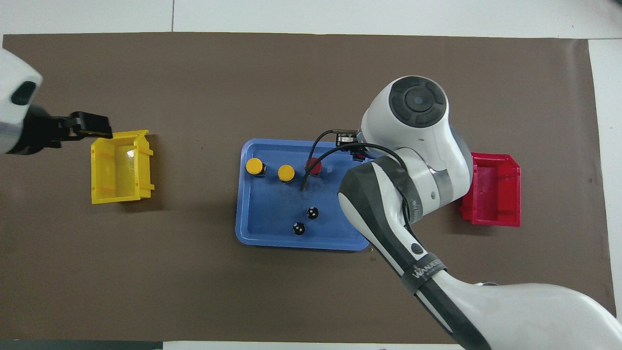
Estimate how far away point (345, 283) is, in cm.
82.6
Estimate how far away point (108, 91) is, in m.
0.882
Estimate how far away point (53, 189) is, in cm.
85.0
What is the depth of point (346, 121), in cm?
87.6
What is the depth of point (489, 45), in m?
0.893
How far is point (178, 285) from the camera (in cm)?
81.9
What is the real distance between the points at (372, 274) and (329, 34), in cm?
64.0
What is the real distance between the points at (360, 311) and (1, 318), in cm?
87.8
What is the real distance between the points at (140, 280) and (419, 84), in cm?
78.0
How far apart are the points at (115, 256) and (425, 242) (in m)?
0.782
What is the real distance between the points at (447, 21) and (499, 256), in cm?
63.6
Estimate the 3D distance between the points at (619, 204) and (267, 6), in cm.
105.5
